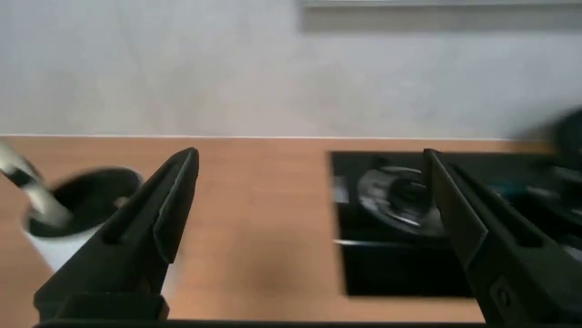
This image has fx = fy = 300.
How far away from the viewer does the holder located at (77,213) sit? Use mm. 367 millimeters
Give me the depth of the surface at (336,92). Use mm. 797 millimeters
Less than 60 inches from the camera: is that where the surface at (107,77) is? yes
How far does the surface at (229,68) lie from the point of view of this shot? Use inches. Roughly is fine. 30 inches
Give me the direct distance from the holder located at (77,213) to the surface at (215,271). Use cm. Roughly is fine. 24 centimeters
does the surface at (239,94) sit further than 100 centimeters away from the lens no
